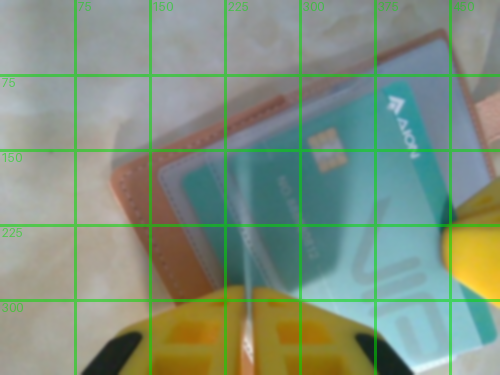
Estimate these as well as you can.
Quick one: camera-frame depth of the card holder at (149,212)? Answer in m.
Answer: 0.088 meters.
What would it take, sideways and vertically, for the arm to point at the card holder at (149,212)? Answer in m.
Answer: Left: 0.028 meters; up: 0.028 meters.
